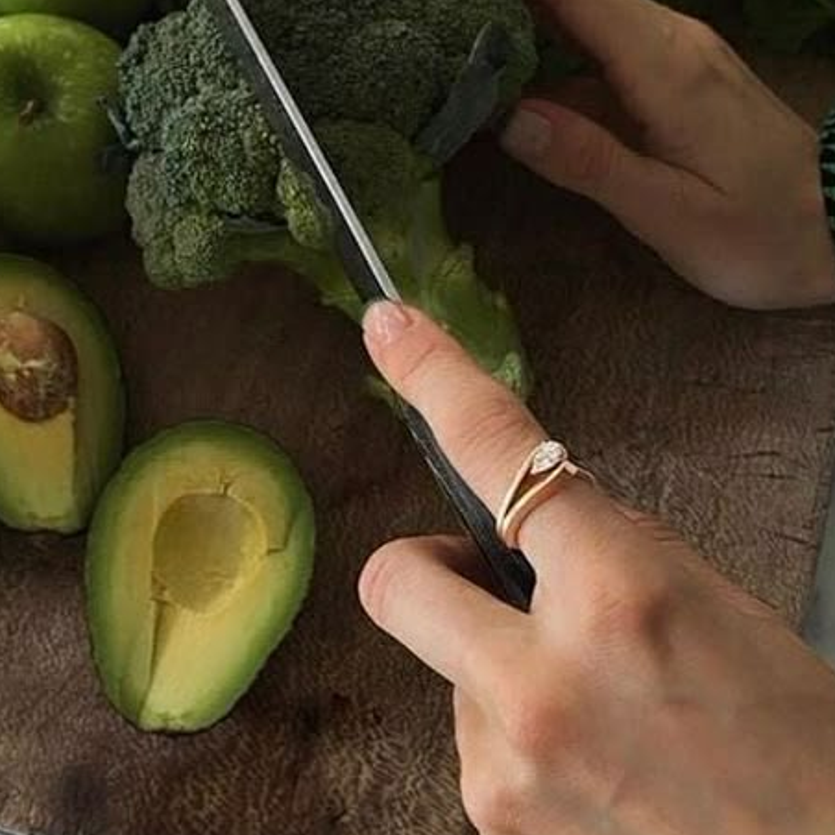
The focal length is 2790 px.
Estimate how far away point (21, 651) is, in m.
0.771
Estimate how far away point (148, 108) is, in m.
0.773
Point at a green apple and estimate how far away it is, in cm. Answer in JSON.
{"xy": [24, 128], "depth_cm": 79.1}
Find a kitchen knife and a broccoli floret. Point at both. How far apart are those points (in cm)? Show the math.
Kitchen knife: pixel (311, 169), depth: about 74.4 cm
Broccoli floret: pixel (364, 115), depth: about 76.8 cm
Gap in the image plane: about 2.1 cm
Depth gap = 76.8 - 74.4 = 2.4 cm
Straight-line distance = sqrt(gap in the image plane^2 + depth gap^2) = sqrt(2.1^2 + 2.4^2) = 3.2 cm
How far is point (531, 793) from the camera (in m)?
0.635
